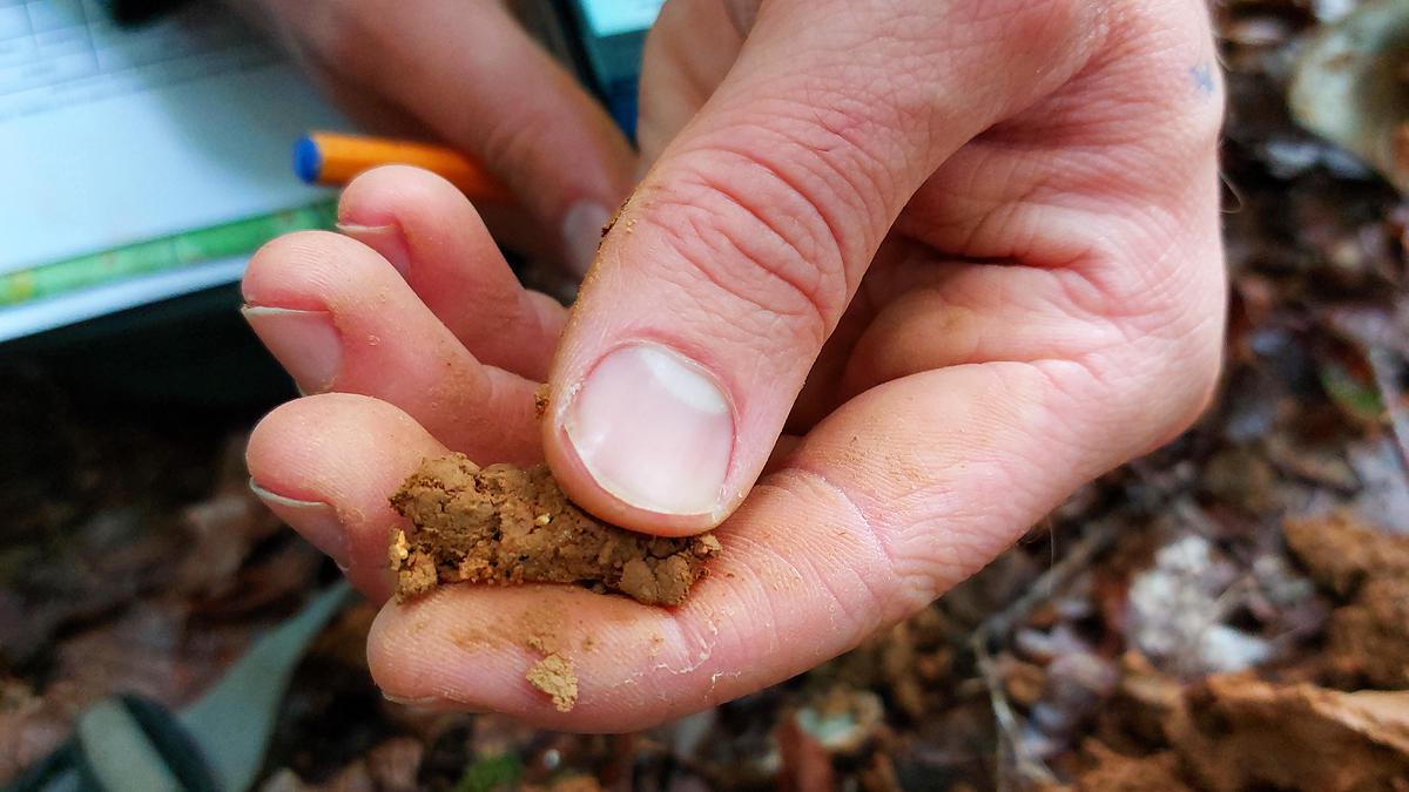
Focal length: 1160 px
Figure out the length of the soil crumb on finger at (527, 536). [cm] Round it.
3 centimetres

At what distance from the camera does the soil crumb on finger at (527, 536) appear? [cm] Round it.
11 centimetres

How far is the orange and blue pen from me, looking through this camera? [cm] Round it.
18 centimetres

